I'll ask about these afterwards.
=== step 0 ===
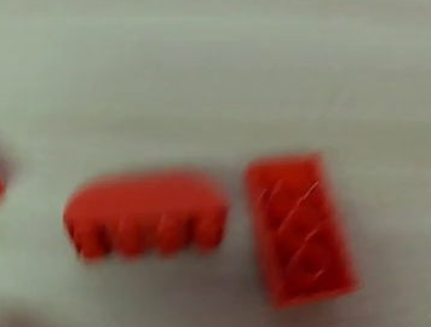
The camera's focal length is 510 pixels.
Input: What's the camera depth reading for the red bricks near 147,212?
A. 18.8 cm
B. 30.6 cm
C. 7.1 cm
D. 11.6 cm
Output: A
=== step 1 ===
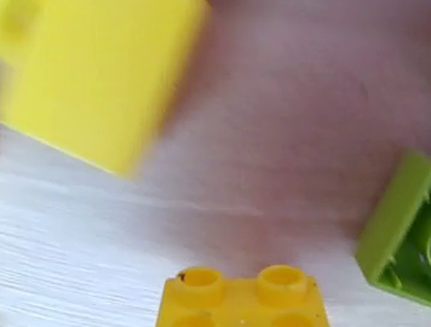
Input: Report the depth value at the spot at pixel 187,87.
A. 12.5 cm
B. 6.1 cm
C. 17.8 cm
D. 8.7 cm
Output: A
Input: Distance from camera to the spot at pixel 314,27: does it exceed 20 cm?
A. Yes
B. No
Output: B
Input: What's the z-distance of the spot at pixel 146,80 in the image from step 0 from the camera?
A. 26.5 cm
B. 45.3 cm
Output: A
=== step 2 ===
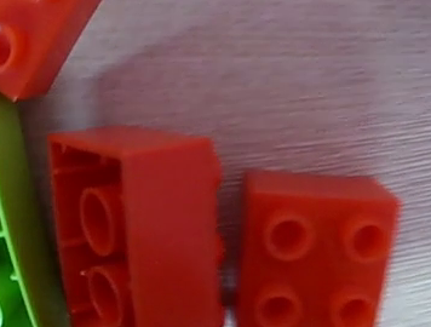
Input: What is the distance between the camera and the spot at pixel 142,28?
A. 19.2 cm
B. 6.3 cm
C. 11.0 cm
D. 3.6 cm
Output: C
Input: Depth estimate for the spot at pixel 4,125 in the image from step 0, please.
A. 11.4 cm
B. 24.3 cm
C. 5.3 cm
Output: B
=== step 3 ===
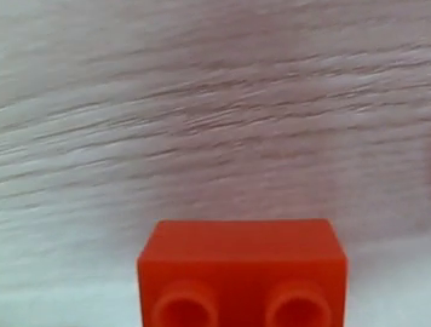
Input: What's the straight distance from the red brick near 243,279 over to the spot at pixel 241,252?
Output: 0.5 cm
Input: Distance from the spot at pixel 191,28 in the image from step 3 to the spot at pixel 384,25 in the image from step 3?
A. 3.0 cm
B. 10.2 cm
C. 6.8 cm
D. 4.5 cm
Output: D
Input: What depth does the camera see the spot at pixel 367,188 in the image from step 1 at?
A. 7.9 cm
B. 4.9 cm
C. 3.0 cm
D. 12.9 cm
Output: D
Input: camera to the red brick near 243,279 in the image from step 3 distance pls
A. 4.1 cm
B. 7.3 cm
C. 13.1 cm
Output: B
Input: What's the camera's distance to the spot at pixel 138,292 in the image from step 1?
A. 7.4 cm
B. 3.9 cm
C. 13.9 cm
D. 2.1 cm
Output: C
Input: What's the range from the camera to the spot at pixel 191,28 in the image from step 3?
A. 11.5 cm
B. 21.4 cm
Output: A
